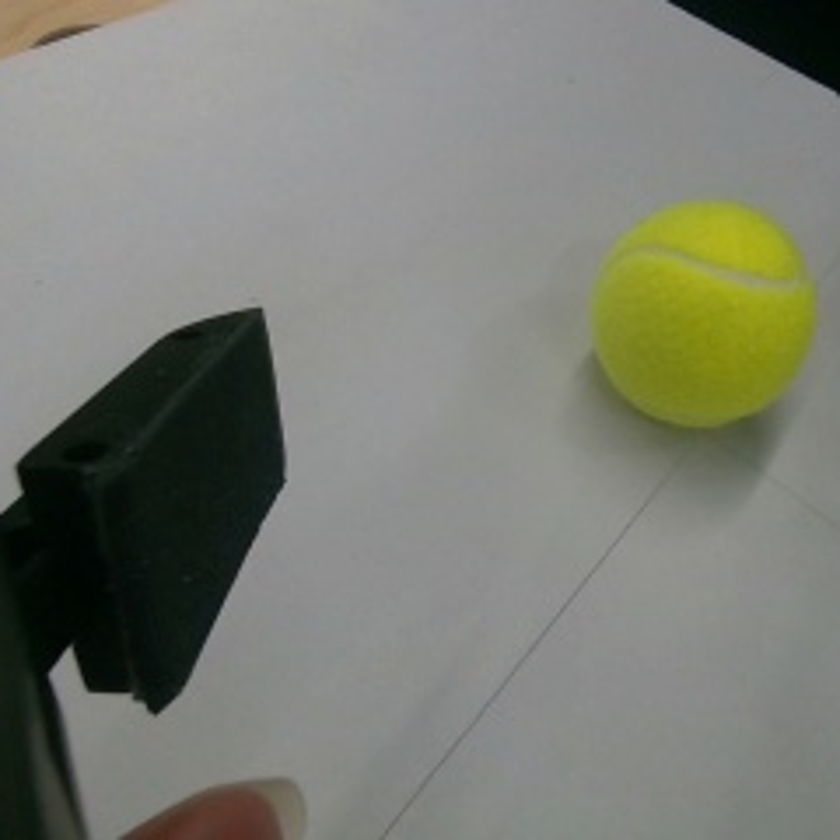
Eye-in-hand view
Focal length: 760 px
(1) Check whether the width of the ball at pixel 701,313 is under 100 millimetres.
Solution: yes
